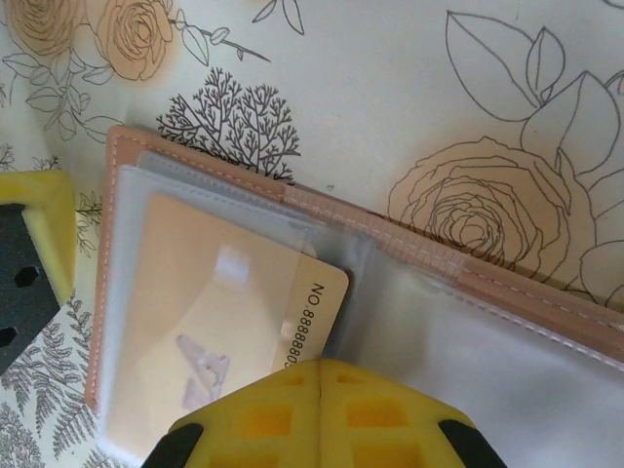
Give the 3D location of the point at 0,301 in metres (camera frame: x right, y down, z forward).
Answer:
(-0.079, 0.017, 0.095)

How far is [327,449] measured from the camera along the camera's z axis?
2.23 inches

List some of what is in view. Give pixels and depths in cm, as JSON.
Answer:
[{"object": "card holder", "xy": [204, 163], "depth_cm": 10.3}]

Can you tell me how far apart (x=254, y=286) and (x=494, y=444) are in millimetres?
66

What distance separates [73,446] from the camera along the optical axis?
0.522 feet

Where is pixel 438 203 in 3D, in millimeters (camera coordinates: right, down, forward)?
(27, -7, 82)

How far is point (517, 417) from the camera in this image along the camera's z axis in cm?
8.1

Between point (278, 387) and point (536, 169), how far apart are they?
67mm

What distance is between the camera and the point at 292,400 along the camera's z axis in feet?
0.235

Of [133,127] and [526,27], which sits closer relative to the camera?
[526,27]

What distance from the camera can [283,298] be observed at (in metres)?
0.095

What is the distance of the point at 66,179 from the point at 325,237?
88mm

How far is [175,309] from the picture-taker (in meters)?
0.110

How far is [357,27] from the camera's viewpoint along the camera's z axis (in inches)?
3.25

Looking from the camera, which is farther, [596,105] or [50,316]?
[50,316]

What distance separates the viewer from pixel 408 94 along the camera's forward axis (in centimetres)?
8.1

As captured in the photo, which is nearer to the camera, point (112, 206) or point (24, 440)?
point (112, 206)

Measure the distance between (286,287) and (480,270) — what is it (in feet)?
0.147
